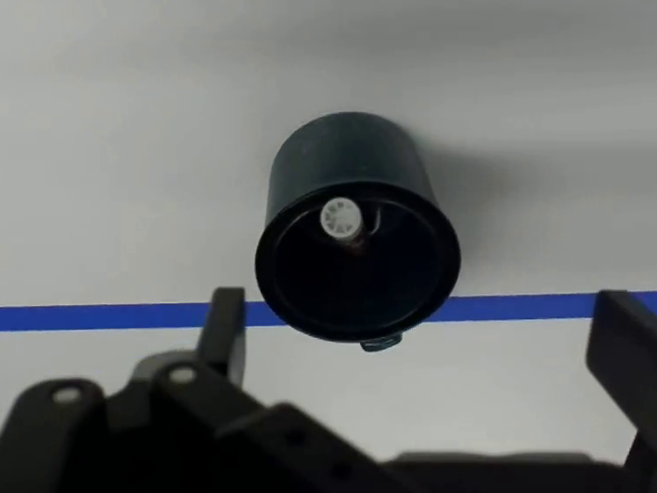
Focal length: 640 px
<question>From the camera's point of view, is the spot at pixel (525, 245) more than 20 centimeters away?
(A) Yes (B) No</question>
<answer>A</answer>
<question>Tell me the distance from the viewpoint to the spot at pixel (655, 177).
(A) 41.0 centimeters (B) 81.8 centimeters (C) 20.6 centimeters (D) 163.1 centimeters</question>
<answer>A</answer>
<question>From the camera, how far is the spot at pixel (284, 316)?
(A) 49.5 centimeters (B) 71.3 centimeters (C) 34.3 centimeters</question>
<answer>C</answer>
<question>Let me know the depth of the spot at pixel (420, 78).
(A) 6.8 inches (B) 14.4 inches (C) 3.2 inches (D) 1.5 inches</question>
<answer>B</answer>
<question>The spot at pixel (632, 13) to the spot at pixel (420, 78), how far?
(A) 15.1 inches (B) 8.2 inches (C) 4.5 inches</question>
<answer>C</answer>
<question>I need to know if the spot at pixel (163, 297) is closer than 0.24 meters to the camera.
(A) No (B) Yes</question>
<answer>A</answer>
